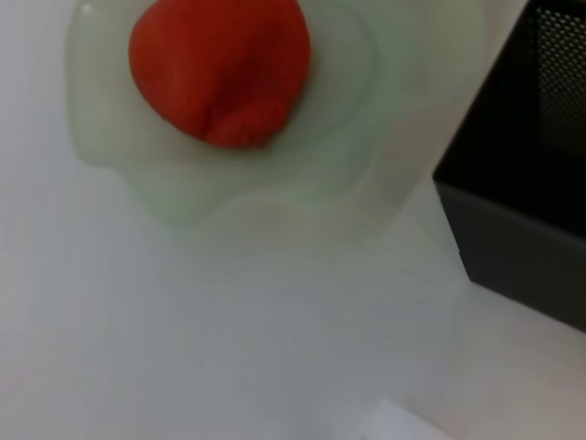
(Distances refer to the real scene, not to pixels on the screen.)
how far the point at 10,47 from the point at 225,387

Roughly 28.5cm in a straight line.

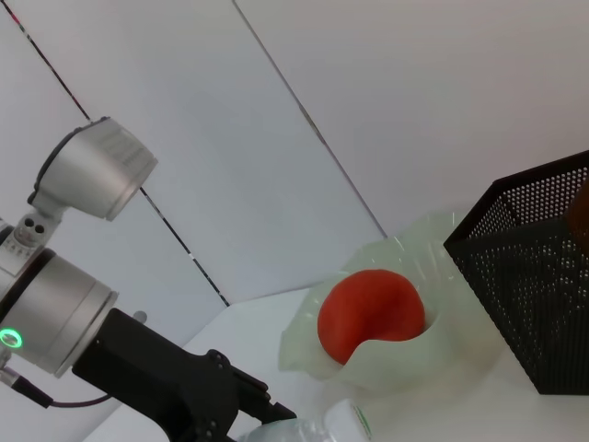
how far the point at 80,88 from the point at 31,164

Roughly 13.8cm in a straight line.

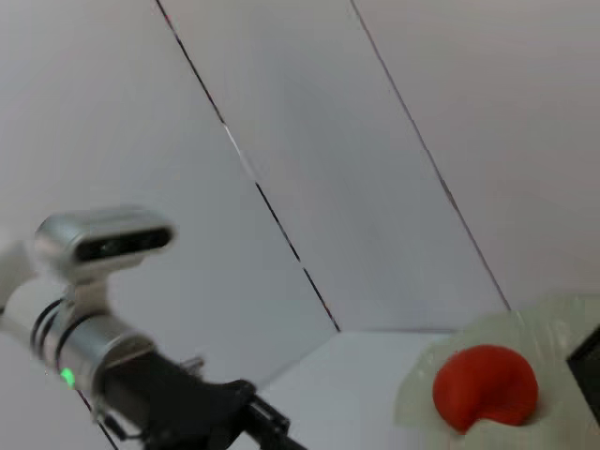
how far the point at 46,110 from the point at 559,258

Roughly 73.1cm in a straight line.

